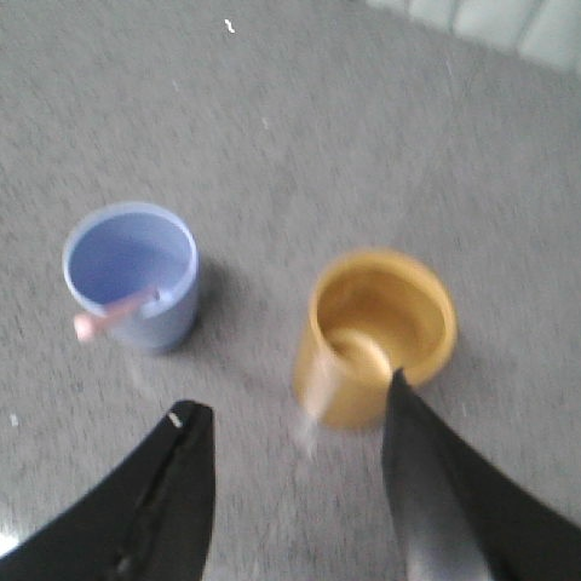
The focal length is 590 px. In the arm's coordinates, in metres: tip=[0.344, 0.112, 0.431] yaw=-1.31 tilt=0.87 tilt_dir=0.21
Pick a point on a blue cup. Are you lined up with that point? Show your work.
Blue cup: pixel (131, 247)
Going straight down, the gripper lands at: (274, 564)
Offset right in the picture ≈ -0.099 m
Offset up in the picture ≈ 0.189 m
Picture right, in the arm's axes = (cos(yaw), sin(yaw)) = (cos(-1.31), sin(-1.31)) = (0.258, -0.966)
Picture up, in the arm's axes = (-sin(yaw), cos(yaw)) = (0.966, 0.258)
Move = offset right · picture right + offset up · picture up = -0.099 · (0.258, -0.966) + 0.189 · (0.966, 0.258) = (0.157, 0.144) m
Goal = tip + move = (0.344, 0.112) + (0.157, 0.144) = (0.501, 0.256) m
Distance to move = √(0.157² + 0.144²) = 0.213 m
Lined up (within 0.02 m)? 0.213 ≥ 0.02, so no
